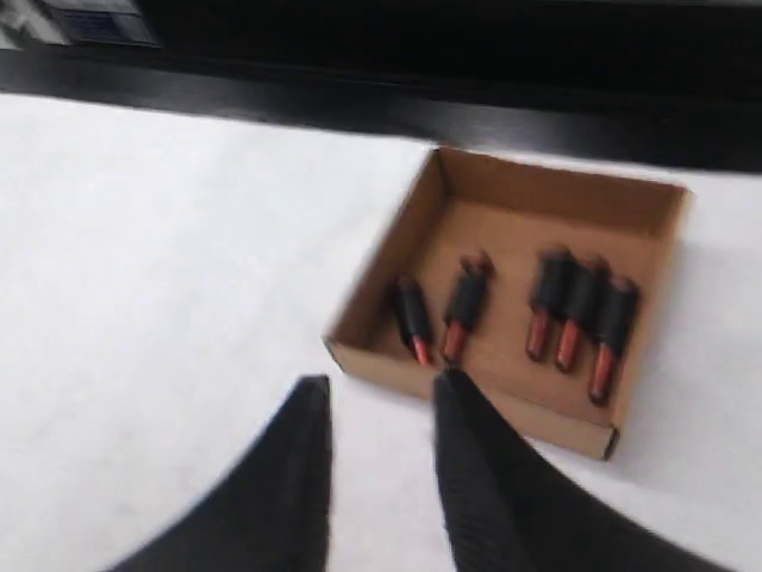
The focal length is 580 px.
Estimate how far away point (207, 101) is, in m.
0.685
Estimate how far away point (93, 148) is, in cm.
66.6
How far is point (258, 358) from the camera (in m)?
0.427
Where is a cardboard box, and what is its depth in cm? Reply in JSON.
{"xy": [507, 244], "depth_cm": 44.0}
